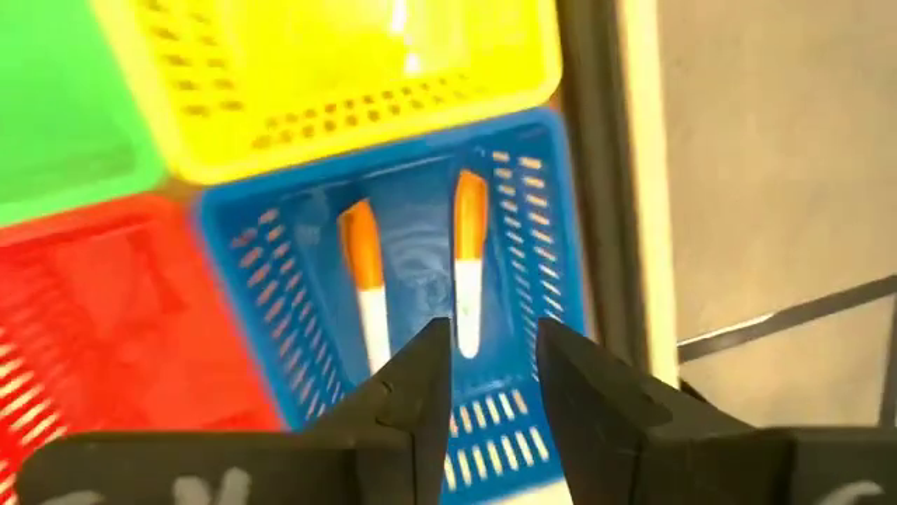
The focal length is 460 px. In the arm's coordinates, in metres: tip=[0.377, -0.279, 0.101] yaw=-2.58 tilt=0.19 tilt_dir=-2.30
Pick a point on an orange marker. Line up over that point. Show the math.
Orange marker: at (471, 194)
Where the gripper would land: (435, 231)
Error right in the picture ≈ 0.014 m
Error up in the picture ≈ 0.017 m
Picture right, in the arm's axes = (cos(yaw), sin(yaw)) = (cos(-2.58), sin(-2.58)) = (-0.846, -0.533)
Picture up, in the arm's axes = (-sin(yaw), cos(yaw)) = (0.533, -0.846)
Move = error right · picture right + error up · picture up = 0.014 · (-0.846, -0.533) + 0.017 · (0.533, -0.846) = (-0.003, -0.022) m
New position = tip + move = (0.377, -0.279) + (-0.003, -0.022) = (0.374, -0.301) m
Length of the move = √((-0.003)² + (-0.022)²) = 0.022 m
Lined up to begin with (within 0.02 m)? 0.022 ≥ 0.02, so no
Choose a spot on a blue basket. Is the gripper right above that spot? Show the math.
Blue basket: at (269, 215)
Where the gripper would land: (435, 231)
Error right in the picture ≈ -0.066 m
Error up in the picture ≈ 0.012 m
Picture right, in the arm's axes = (cos(yaw), sin(yaw)) = (cos(-2.58), sin(-2.58)) = (-0.846, -0.533)
Picture up, in the arm's axes = (-sin(yaw), cos(yaw)) = (0.533, -0.846)
Move = error right · picture right + error up · picture up = -0.066 · (-0.846, -0.533) + 0.012 · (0.533, -0.846) = (0.062, 0.025) m
New position = tip + move = (0.377, -0.279) + (0.062, 0.025) = (0.439, -0.254) m
Length of the move = √(0.062² + 0.025²) = 0.067 m
Lined up (within 0.02 m)? 0.067 ≥ 0.02, so no
